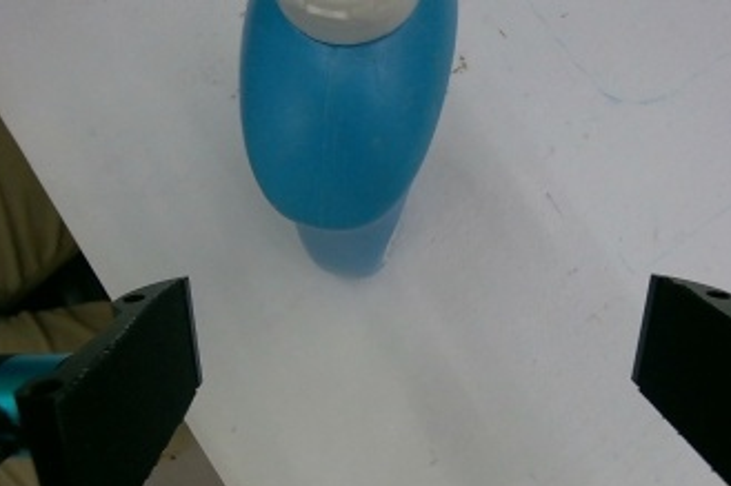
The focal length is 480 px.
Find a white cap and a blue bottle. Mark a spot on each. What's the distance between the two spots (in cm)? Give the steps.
White cap: pixel (334, 27), depth ≈ 9.7 cm
Blue bottle: pixel (345, 61), depth ≈ 10.1 cm
Gap in the image plane ≈ 0.5 cm
Depth gap = 10.1 − 9.7 = 0.4 cm
Total distance = √(gap in the image plane² + depth gap²) = √(0.5² + 0.4²) = 0.6 cm
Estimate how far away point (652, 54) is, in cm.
28.3
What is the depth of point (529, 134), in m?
0.28
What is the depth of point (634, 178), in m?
0.27
